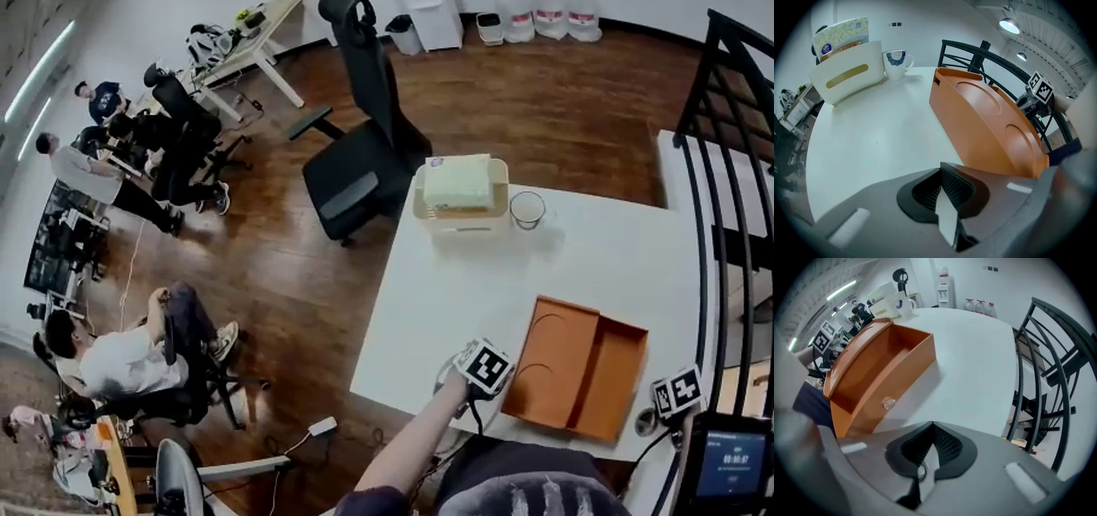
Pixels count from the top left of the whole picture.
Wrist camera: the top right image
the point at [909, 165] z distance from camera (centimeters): 10.7
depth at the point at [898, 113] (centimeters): 15.2
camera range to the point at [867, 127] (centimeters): 12.1
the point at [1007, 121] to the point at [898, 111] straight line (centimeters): 20.0
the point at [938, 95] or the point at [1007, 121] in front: point at [1007, 121]
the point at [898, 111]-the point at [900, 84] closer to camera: point at [898, 111]
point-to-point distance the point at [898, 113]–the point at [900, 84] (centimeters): 12.4
